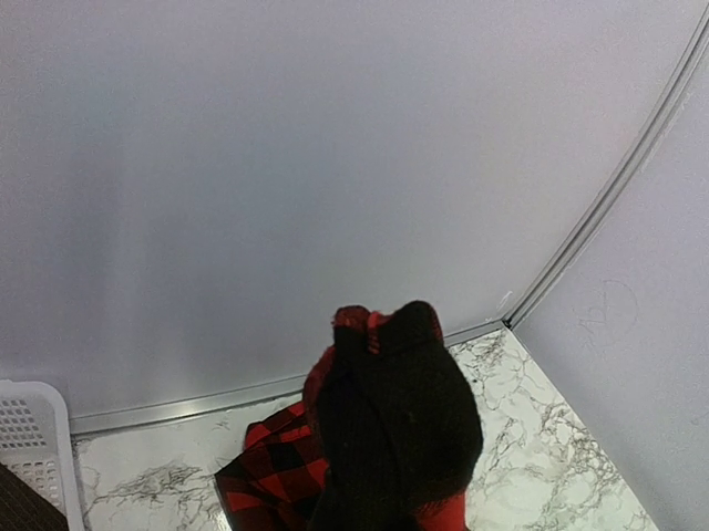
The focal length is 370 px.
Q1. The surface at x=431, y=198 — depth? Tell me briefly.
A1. The surface at x=431, y=198 lies at roughly 38.3 centimetres from the camera.

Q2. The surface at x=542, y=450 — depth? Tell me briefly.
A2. The surface at x=542, y=450 lies at roughly 55.2 centimetres from the camera.

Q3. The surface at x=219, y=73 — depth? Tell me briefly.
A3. The surface at x=219, y=73 lies at roughly 19.4 centimetres from the camera.

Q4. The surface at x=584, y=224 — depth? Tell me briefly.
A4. The surface at x=584, y=224 lies at roughly 65.7 centimetres from the camera.

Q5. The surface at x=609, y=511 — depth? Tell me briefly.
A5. The surface at x=609, y=511 lies at roughly 47.9 centimetres from the camera.

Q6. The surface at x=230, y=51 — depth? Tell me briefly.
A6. The surface at x=230, y=51 lies at roughly 18.7 centimetres from the camera.

